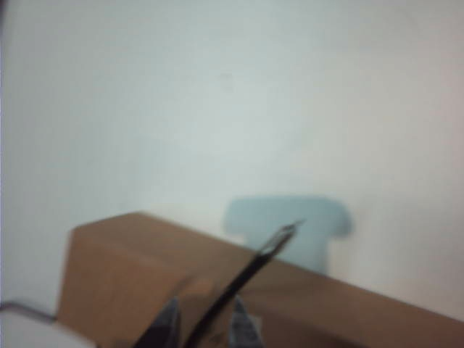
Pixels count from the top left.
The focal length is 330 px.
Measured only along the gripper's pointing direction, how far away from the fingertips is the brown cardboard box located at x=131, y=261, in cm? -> About 8.3 cm, forward only.
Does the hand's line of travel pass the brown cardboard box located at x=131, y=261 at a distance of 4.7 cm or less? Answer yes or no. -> No
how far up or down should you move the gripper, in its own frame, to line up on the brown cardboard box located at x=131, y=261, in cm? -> Shift 6.2 cm down.
